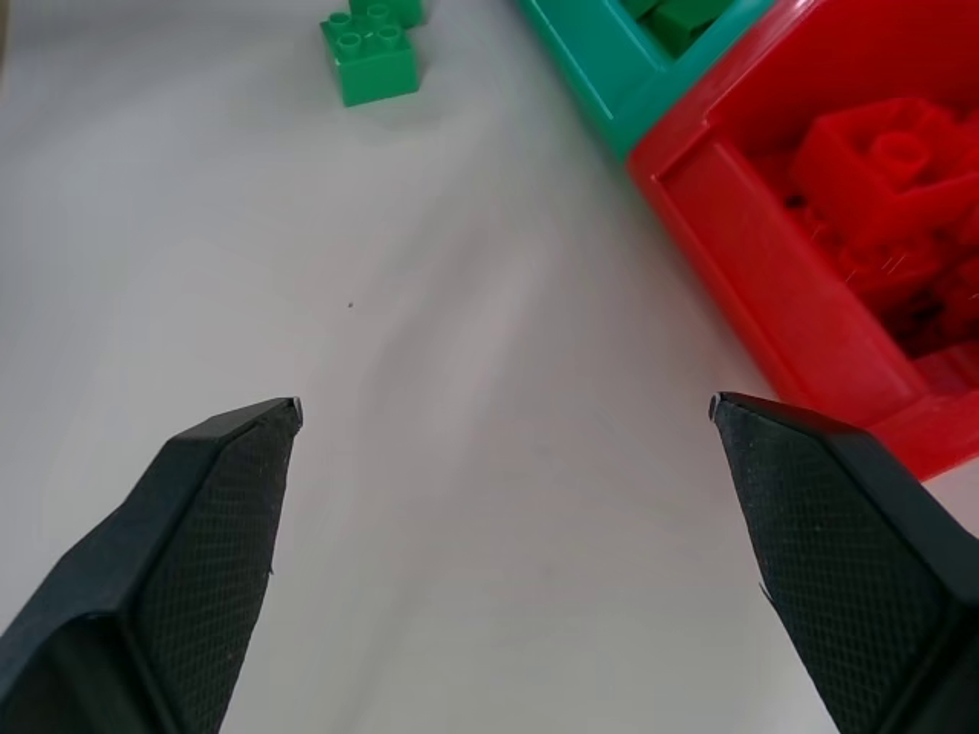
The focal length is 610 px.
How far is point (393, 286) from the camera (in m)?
0.204
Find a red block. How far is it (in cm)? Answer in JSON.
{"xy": [803, 176], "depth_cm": 16.8}
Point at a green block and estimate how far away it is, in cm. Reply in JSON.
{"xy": [375, 60], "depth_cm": 23.1}
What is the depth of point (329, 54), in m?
0.235
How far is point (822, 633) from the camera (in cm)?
7.1
